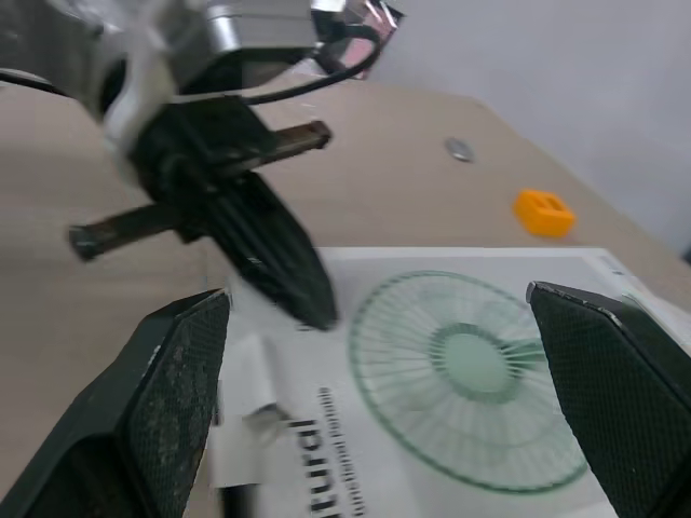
In this picture, how far from the camera is pixel x=297, y=406? (Unit: cm) Answer in JSON. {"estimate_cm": 15.2}
Which of pixel x=646, y=335 and pixel x=121, y=71 is the camera farther from? Answer in JSON. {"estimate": "pixel x=121, y=71"}
Looking at this photo, what's the depth of pixel x=445, y=314? (Unit: cm) Answer in JSON. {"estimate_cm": 20.4}
What is the depth value of pixel x=260, y=379? (Unit: cm) Answer in JSON. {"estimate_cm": 15.6}
Calculate the distance from pixel x=121, y=71 to pixel x=260, y=379. (Unit: cm) Answer in JSON. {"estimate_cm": 14.5}
Which is nearer to us in this shot, pixel x=421, y=496 or pixel x=145, y=131? Answer in JSON. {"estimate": "pixel x=421, y=496"}
Pixel x=145, y=131 is how far from pixel x=421, y=496? (Unit: cm) Answer in JSON. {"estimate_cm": 16.8}
